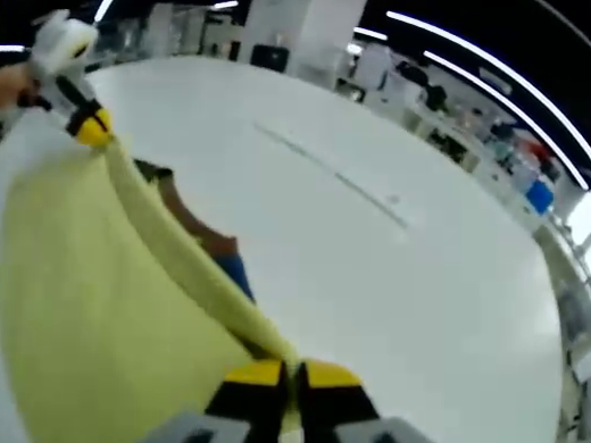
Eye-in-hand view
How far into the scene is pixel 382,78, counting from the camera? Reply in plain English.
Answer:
Roughly 184.7 cm.
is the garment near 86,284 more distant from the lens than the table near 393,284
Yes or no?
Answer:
No
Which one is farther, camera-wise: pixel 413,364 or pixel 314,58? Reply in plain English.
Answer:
I'd go with pixel 314,58.
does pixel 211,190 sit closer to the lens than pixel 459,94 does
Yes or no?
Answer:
Yes
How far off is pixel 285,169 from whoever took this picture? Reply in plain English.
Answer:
I'd estimate 28.6 cm.
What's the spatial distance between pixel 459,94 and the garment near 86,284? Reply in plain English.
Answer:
It's about 645.5 cm.
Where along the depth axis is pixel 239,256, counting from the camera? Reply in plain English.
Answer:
Roughly 16.8 cm.
